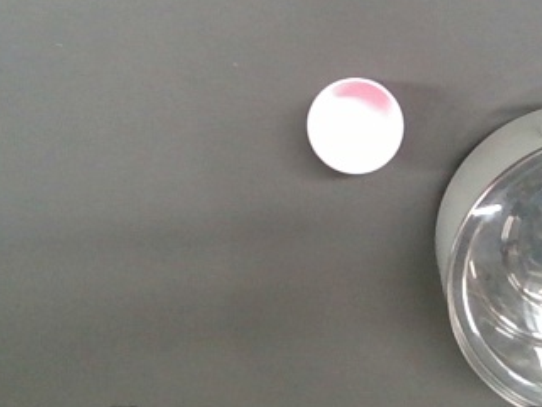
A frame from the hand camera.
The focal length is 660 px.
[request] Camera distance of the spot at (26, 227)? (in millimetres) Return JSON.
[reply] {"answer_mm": 691}
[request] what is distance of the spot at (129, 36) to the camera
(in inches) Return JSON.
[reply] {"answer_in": 24.2}
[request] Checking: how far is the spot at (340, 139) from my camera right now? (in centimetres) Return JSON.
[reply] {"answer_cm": 53.9}
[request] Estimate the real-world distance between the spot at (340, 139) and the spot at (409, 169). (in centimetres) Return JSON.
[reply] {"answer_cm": 9.6}
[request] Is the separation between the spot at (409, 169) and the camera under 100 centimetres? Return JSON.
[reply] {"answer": true}
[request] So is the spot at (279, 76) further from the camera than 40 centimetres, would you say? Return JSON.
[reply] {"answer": true}
